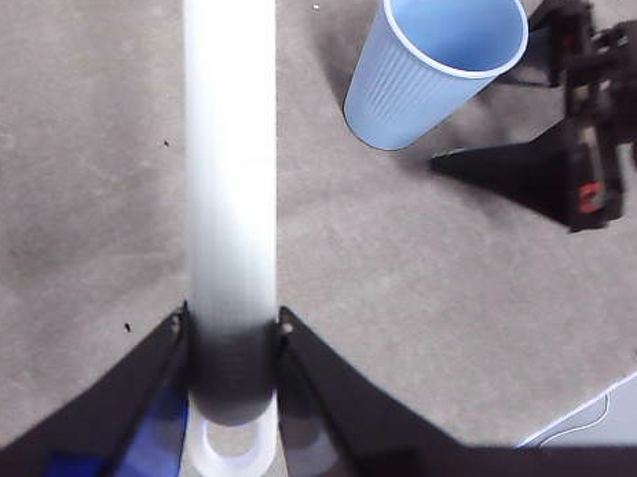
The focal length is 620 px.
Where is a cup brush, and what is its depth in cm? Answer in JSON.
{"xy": [229, 106], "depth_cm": 11.2}
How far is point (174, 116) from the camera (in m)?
0.42
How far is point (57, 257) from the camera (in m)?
0.36
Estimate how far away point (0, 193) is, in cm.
37.4
